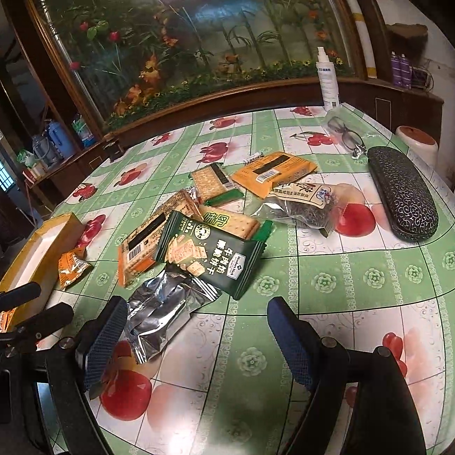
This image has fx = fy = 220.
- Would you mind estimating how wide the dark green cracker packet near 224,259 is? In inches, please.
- 1.8 inches
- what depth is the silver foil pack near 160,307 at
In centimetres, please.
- 17.6 centimetres
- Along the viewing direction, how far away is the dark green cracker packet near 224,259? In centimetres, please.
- 17.9 centimetres
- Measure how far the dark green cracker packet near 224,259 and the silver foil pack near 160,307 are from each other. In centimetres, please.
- 6.8 centimetres
